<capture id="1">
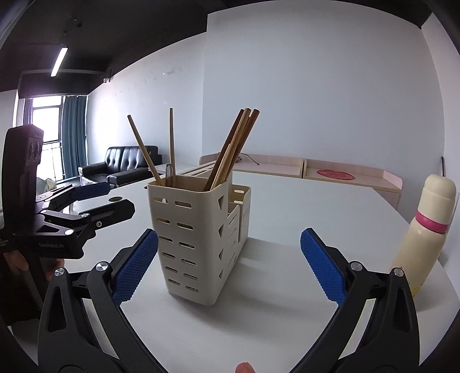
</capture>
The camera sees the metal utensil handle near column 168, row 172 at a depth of 19.9 centimeters.
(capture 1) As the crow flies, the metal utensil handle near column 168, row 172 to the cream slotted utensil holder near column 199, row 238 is 8.5 centimeters.
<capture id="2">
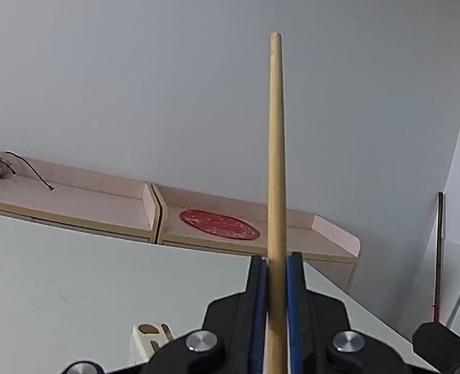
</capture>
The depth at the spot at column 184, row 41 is 147.7 centimeters.
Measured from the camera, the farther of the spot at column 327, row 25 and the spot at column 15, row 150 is the spot at column 327, row 25.
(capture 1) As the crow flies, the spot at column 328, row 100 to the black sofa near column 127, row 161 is 280.3 centimeters.
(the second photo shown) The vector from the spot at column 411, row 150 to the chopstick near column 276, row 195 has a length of 198.6 centimeters.
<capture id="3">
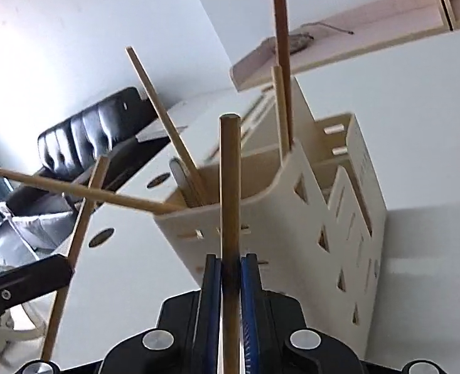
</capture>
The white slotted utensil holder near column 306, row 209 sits 19.9 centimeters from the camera.
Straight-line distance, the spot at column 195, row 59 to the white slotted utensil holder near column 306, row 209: 216.2 centimeters.
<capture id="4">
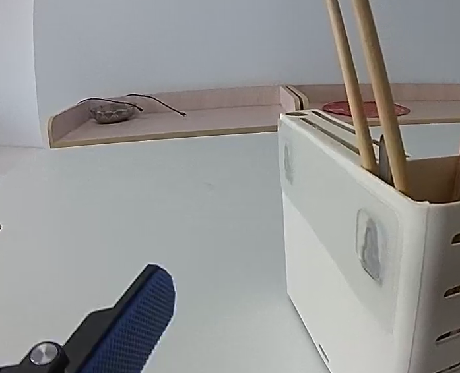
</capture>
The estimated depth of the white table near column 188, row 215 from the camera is 56.1 centimeters.
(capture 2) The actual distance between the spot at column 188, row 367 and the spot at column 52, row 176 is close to 149.1 centimeters.
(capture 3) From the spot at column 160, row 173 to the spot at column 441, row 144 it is 60.7 centimeters.
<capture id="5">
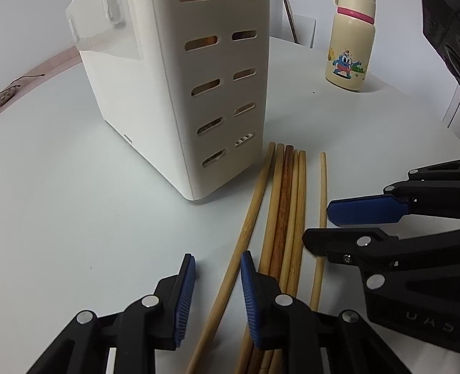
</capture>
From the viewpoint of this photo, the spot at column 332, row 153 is 19.6 centimeters away.
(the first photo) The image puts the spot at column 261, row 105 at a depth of 149.9 centimeters.
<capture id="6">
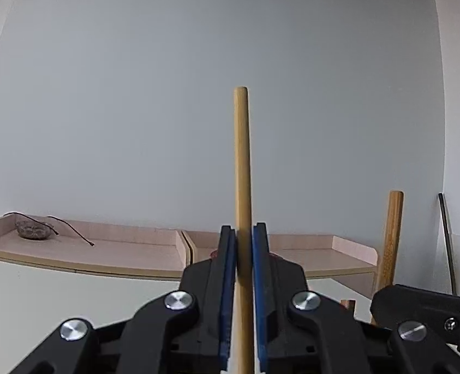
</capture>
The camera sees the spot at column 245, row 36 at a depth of 154.4 centimeters.
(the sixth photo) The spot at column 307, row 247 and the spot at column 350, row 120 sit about 70.6 centimeters from each other.
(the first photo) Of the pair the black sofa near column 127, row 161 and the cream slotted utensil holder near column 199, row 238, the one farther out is the black sofa.
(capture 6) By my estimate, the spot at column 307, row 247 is 164.8 centimeters from the camera.
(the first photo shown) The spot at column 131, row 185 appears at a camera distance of 74.2 centimeters.
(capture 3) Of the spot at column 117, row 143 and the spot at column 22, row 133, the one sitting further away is the spot at column 22, row 133.
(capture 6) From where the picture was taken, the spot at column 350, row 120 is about 169.0 centimeters away.
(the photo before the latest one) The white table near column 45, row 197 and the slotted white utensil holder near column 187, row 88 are 18.9 centimeters apart.
